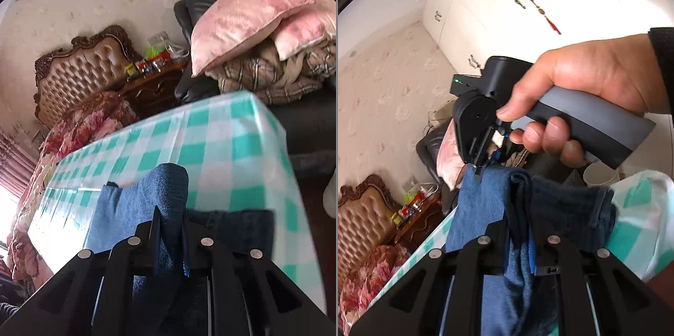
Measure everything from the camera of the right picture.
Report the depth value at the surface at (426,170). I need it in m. The surface at (426,170) has a depth from the camera of 1.431 m.
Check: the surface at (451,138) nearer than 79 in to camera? yep
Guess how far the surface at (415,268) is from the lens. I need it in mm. From where the picture was taken, the surface at (415,268) is about 54 mm away.
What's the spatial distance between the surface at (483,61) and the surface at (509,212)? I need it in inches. The surface at (483,61) and the surface at (509,212) sit about 53.7 in from each other.
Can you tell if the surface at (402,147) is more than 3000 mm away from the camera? nope
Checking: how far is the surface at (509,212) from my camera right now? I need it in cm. The estimated depth of the surface at (509,212) from the camera is 10.2 cm.
